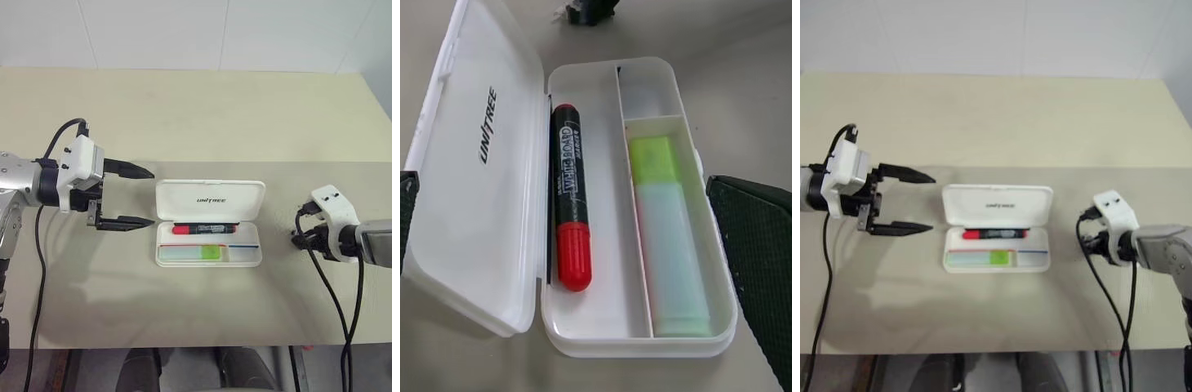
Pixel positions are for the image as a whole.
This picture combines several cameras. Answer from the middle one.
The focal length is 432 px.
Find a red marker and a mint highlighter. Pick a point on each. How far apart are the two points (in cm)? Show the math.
Red marker: pixel (569, 197), depth ≈ 22.5 cm
Mint highlighter: pixel (663, 223), depth ≈ 22.2 cm
Offset in the image plane ≈ 5.1 cm
Depth offset = 22.5 - 22.2 = 0.3 cm
Straight-line distance = sqrt(offset in the image plane^2 + depth offset^2) = sqrt(5.1^2 + 0.3^2) = 5.1 cm
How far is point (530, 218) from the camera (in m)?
0.217
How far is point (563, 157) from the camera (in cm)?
24.4
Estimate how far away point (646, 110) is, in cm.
27.8
